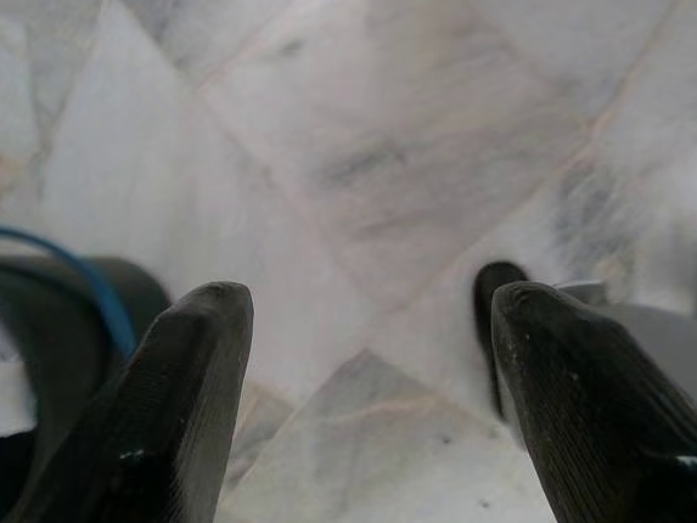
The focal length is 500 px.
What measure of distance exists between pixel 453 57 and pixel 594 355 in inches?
22.84

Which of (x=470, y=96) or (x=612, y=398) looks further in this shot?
(x=470, y=96)

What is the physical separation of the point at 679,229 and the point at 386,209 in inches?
13.09

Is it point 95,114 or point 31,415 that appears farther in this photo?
point 95,114

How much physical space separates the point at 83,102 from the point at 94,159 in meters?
0.08

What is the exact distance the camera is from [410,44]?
0.59m

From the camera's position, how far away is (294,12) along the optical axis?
2.019 ft

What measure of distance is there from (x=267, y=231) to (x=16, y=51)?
0.46m

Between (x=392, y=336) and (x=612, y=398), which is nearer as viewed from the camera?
(x=612, y=398)

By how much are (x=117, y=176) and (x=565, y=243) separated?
598mm

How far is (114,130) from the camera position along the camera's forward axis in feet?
2.22

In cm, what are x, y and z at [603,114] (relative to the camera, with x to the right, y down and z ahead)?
(28.9, -16.6, 55.9)

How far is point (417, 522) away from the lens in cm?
64.9

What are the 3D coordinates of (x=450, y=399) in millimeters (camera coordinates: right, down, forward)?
(128, 175, 623)

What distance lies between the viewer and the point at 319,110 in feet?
2.03

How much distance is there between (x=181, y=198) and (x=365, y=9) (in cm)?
34.2

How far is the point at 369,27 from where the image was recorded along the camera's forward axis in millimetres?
600

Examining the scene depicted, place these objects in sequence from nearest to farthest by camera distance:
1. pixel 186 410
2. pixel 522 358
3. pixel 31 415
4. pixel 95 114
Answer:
pixel 186 410, pixel 522 358, pixel 31 415, pixel 95 114

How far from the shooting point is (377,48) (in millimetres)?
599

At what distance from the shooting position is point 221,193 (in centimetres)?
65.5

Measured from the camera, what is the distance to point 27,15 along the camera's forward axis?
68.9 cm

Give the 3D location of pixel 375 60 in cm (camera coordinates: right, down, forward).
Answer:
(3.2, -24.7, 60.1)

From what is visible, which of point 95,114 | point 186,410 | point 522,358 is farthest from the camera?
point 95,114
